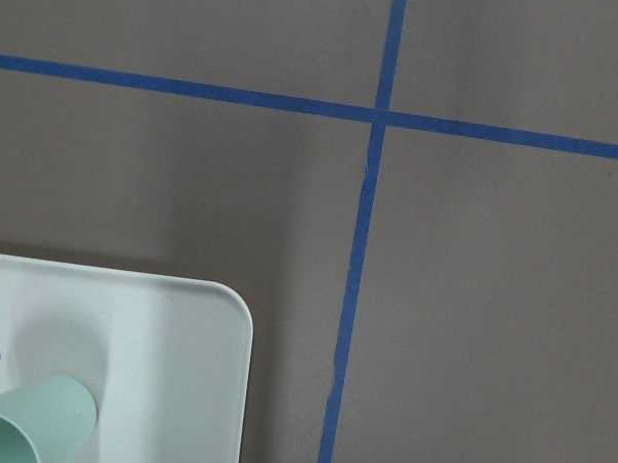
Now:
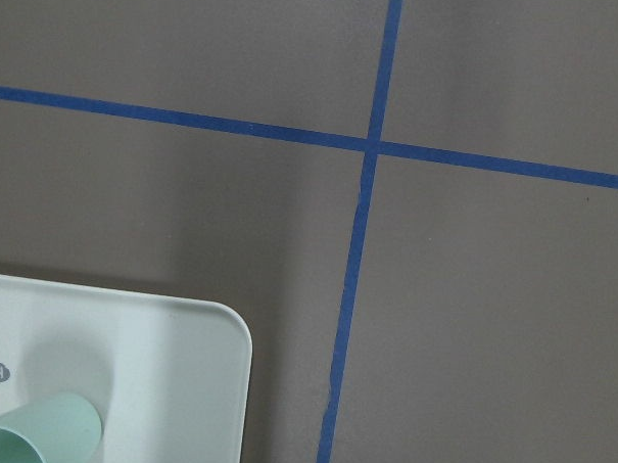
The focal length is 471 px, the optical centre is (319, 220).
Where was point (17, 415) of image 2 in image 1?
[8, 399]
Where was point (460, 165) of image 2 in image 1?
[473, 137]
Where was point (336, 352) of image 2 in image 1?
[341, 334]
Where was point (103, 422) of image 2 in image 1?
[98, 406]
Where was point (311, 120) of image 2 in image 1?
[314, 88]
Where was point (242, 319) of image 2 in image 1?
[242, 299]
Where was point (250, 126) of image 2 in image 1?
[250, 95]
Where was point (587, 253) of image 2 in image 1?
[607, 231]
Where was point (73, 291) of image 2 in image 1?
[64, 270]
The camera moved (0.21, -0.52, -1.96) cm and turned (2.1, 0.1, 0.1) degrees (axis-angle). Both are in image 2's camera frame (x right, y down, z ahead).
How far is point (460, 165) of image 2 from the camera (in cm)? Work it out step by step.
Match in image 1: (473, 137)
Lens distortion: small
Corrected for the turn = (473, 137) rotated by (-2.1, -0.1, -0.1) degrees = (471, 154)
Parallax in x = 471 - 460 = 11 px
Pixels from centre = 471 - 319 = 152 px
Depth = (focal length * move right - pixels from centre * move ahead) / parallax = (471 * 0.21 - 152 * (-1.96)) / 11 = (98.91 - (-297.92)) / 11 = 396.83 / 11 = 36.1 cm
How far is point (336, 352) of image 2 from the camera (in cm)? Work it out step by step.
Match in image 1: (341, 334)
Lens distortion: small
Corrected for the turn = (341, 334) rotated by (-2.1, -0.1, -0.1) degrees = (341, 352)
Parallax in x = 341 - 336 = 5 px, too small to triangulate
Estimated depth ≈ 36.2 cm
